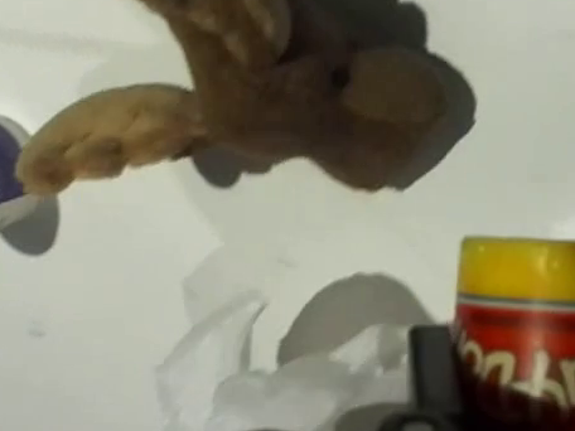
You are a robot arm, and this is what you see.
What's the range from the camera to point (506, 149)?
11.3 inches
Can you tell if the yellow tub located at (568, 274) is closer to the camera than point (276, 406)? Write 1 for yes and 0 for no.
1
camera to point (520, 27) distance pls
10.8 inches
